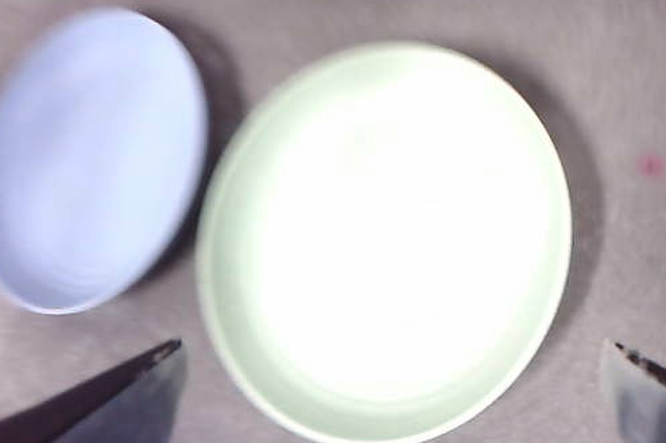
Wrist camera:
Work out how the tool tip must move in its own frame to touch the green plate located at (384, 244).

left by 0.5 in, down by 1.9 in and forward by 7.7 in

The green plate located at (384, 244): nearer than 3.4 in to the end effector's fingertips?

no

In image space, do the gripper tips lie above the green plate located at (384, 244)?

no

